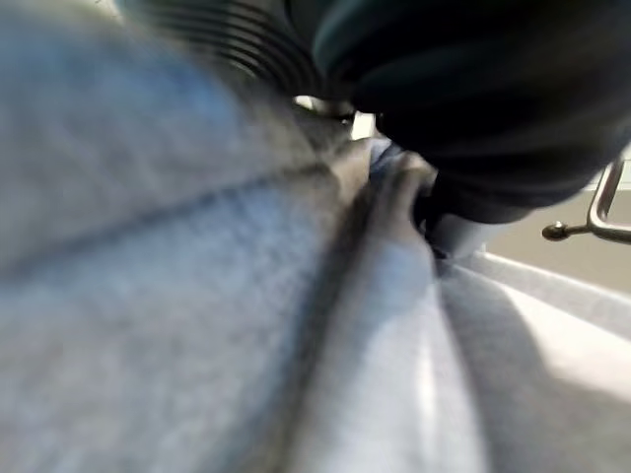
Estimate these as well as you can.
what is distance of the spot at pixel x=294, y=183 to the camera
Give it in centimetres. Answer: 6.8 centimetres
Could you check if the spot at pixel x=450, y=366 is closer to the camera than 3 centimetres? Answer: no
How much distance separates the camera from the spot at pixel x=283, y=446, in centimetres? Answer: 5.1 centimetres
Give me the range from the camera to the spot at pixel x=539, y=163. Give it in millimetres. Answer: 56 millimetres
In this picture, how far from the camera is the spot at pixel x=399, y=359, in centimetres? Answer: 6.0 centimetres
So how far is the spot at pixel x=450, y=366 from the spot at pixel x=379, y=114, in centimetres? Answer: 5.6 centimetres
